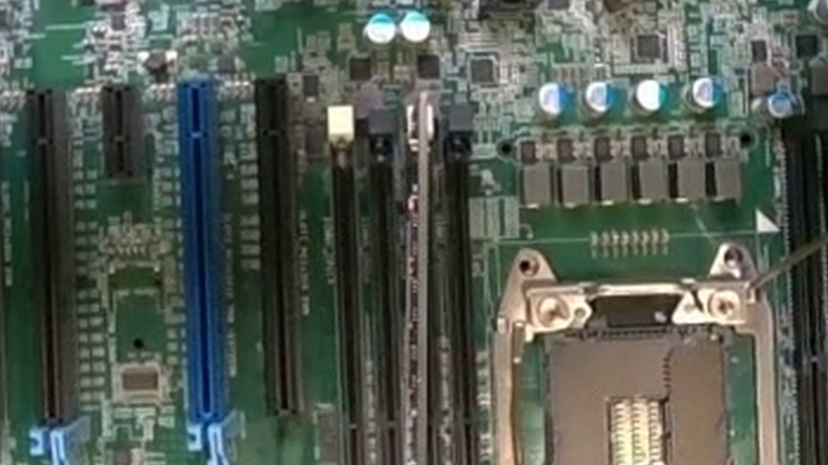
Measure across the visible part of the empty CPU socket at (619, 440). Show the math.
Real size: about 7.8 cm
Edges: (496, 444), (777, 435)
Apparent size = sqrt((777 - 496)^2 + (444 - 435)^2) = 281 px
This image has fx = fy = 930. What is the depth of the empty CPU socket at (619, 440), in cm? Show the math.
Distance = focal length * real size / apparent size = 930 * 7.8 / 281 = 25.8 cm
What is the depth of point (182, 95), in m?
0.25
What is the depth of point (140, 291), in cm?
25.6
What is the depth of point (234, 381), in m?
0.26
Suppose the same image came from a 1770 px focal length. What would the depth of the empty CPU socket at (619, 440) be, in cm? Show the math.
Distance = focal length * real size / apparent size = 1770 * 7.8 / 281 = 49.1 cm
